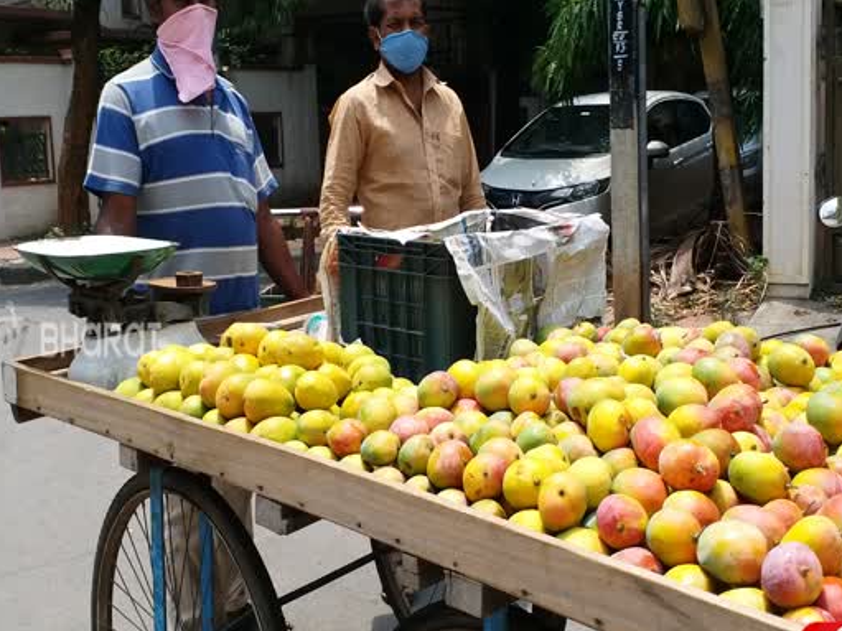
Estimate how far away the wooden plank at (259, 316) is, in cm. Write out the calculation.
Opposite edges: (199, 331), (323, 306)
Real span: about 38.1 cm
Span in the image = sqrt((323 - 199)^2 + (331 - 306)^2) = 126 px
Focal length: about 1140 px
Distance = focal length * real span / span in the image = 1140 * 38.1 / 126 = 344.7 cm
